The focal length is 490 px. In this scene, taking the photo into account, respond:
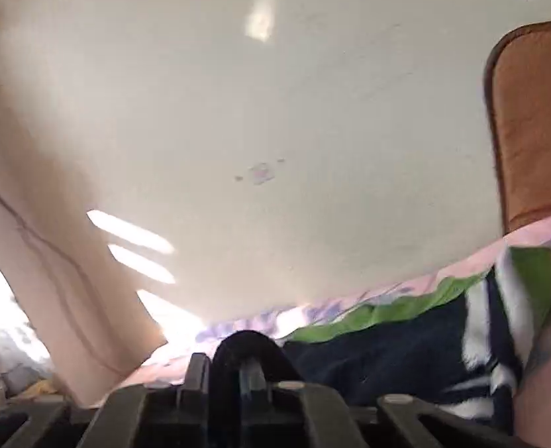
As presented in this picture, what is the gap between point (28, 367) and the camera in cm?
95.3

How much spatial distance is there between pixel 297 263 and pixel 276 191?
0.355ft

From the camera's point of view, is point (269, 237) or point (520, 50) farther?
point (269, 237)

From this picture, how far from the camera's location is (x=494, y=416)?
0.258m

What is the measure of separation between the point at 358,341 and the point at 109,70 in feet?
1.887

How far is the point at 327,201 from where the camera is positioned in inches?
25.45

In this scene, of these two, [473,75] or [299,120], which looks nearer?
[473,75]

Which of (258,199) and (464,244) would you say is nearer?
(464,244)

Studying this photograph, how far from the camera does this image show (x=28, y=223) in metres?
0.978

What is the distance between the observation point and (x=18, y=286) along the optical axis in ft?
3.029

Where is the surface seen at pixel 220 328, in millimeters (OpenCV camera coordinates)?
(-93, 178, 832)

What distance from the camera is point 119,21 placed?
2.287 ft

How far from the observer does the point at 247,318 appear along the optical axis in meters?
0.802

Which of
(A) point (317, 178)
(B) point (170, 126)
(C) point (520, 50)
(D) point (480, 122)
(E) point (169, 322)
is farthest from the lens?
(E) point (169, 322)

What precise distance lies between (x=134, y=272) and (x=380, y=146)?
1.777 feet

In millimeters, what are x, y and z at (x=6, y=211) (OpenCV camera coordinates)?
(-573, -33, 956)

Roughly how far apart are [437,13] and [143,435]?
1.726 feet

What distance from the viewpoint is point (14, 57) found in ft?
2.797

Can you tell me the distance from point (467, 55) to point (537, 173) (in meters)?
0.145

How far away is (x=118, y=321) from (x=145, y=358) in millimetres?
98

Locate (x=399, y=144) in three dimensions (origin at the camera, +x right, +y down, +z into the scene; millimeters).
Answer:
(146, -94, 568)

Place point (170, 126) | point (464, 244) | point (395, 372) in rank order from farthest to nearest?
1. point (170, 126)
2. point (464, 244)
3. point (395, 372)

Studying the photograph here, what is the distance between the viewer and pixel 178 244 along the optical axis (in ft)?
2.681
